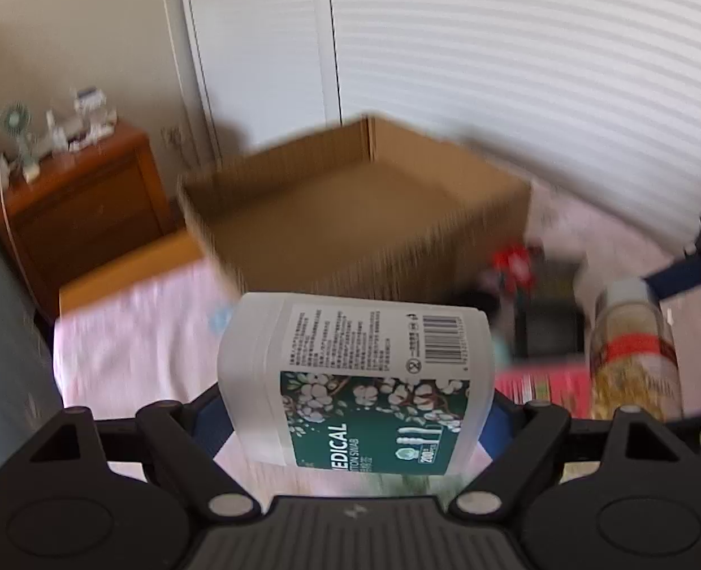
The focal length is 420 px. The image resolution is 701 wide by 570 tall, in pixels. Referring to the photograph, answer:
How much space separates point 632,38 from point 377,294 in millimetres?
468

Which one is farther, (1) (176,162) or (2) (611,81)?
(1) (176,162)

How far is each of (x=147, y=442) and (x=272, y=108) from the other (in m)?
1.162

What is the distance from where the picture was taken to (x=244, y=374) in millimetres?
116

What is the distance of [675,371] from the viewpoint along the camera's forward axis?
0.135 metres

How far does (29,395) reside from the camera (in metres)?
0.544

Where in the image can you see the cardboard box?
[360,207]

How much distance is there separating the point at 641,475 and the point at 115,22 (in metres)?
1.581

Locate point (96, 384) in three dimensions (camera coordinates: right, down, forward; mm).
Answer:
(-214, 84, 302)

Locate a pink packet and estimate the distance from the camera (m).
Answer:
(541, 382), 0.245 m

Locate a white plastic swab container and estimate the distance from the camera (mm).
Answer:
[354, 371], 113 mm

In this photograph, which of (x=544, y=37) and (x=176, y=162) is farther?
(x=176, y=162)

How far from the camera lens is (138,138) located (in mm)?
953

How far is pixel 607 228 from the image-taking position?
1.280ft

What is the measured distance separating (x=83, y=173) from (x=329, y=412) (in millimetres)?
1063

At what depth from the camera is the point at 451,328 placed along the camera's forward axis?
0.123m

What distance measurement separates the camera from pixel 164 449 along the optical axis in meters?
0.074

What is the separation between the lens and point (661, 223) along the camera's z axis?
473 millimetres

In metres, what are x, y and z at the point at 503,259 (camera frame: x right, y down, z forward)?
(0.131, -0.021, 0.342)

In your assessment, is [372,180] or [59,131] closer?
[372,180]
